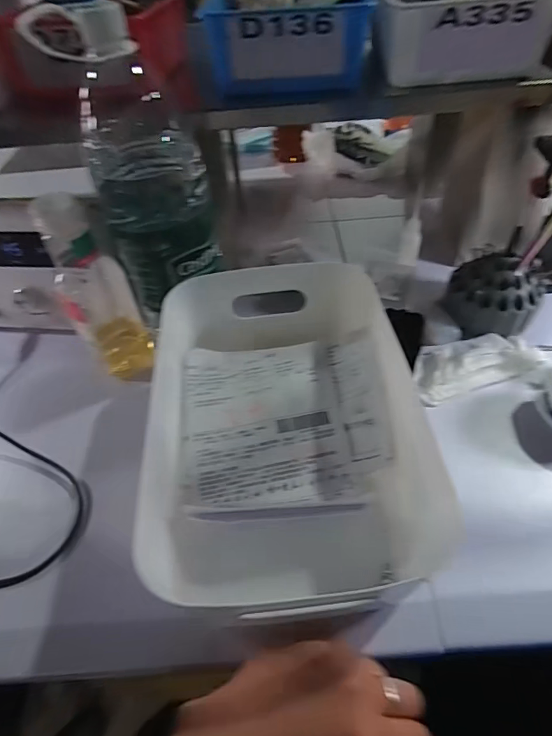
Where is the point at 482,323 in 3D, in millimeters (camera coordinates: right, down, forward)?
(232, -50, 476)

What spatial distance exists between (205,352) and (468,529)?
0.976 feet

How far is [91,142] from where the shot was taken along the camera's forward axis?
34.0 centimetres

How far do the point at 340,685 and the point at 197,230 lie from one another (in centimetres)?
37.7

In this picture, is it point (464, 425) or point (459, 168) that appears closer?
point (464, 425)

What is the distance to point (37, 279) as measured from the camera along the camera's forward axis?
503 millimetres

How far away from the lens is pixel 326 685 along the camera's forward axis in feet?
0.852

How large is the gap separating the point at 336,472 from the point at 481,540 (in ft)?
0.451

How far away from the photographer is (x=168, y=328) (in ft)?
1.268

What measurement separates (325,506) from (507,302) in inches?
11.87

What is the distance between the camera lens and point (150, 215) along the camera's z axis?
380 millimetres

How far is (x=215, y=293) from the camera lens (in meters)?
0.435

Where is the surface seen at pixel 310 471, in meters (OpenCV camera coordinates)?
(0.031, 0.093, 0.381)

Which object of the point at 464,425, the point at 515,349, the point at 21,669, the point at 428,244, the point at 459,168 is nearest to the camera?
the point at 21,669

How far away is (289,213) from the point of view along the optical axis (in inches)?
28.12

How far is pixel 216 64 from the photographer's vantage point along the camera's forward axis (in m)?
0.388

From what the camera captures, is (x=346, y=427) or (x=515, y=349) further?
(x=515, y=349)

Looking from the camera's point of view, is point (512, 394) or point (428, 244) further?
point (428, 244)

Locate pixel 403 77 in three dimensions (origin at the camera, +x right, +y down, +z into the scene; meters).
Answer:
(0.117, -0.267, 0.390)

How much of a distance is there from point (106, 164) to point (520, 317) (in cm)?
44.7

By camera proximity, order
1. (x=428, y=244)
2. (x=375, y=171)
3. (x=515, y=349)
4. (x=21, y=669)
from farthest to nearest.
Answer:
1. (x=375, y=171)
2. (x=428, y=244)
3. (x=515, y=349)
4. (x=21, y=669)

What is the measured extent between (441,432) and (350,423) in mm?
100

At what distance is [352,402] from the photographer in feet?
1.334
